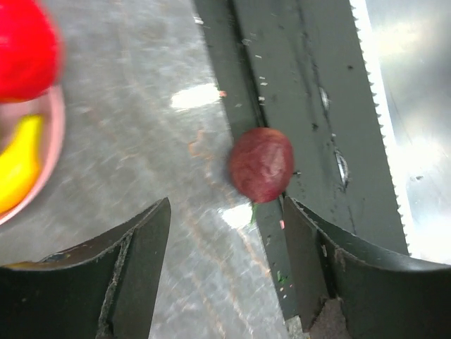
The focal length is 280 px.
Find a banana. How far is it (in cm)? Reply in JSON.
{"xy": [17, 166], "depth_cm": 20.8}
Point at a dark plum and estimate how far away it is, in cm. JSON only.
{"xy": [262, 164], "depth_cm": 22.1}
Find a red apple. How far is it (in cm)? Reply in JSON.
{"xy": [25, 46], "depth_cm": 16.4}
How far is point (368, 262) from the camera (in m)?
0.07
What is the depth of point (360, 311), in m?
0.06
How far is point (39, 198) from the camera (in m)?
0.24
